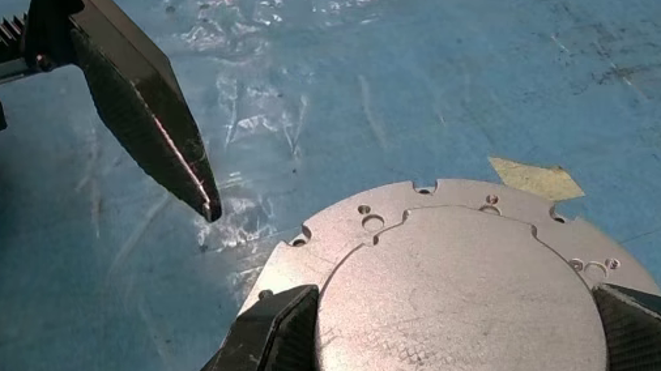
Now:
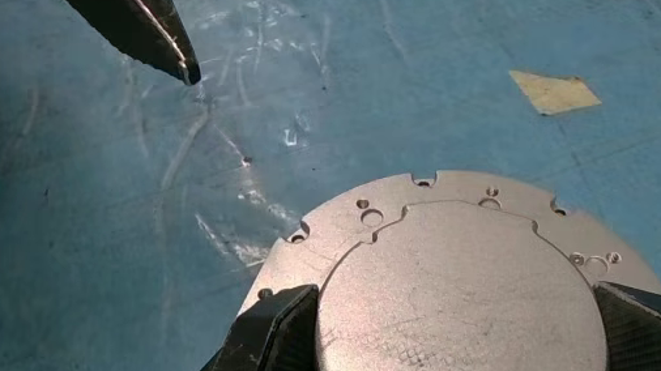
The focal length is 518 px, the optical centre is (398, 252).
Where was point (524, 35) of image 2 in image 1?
[506, 121]
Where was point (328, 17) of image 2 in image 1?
[306, 96]
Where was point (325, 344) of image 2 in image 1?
moved
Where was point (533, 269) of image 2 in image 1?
moved
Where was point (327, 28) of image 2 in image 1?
[304, 107]
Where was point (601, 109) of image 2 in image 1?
[585, 201]
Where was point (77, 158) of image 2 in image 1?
[23, 239]
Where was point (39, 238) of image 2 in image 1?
out of view
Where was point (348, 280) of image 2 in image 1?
moved
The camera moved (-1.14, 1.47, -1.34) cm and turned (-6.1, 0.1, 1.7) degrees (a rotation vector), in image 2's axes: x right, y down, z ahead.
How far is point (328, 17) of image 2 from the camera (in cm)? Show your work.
Same point in image 1: (306, 96)
Lens distortion: small
With the camera's turn undone = (306, 96) rotated by (6.1, -0.1, -1.7) degrees = (296, 37)
Disparity in x = 296 - 328 = -32 px
Pixels from centre = 296 - 398 = -102 px
Depth = (focal length · move right - pixels from centre · move ahead) / disparity = (518 · (-1.14) - (-102) · (-1.34)) / (-32) = (-590.52 - 136.68) / (-32) = -727.2 / (-32) = 22.7 cm
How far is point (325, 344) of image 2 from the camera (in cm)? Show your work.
Same point in image 1: it moved, so can't triangulate
Depth ≈ 9.2 cm
